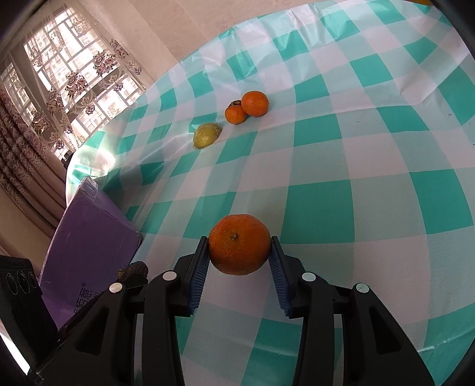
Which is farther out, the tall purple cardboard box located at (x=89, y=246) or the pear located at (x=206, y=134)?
the pear
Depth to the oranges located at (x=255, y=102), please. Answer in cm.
about 25.5 cm
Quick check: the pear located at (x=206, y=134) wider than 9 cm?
no
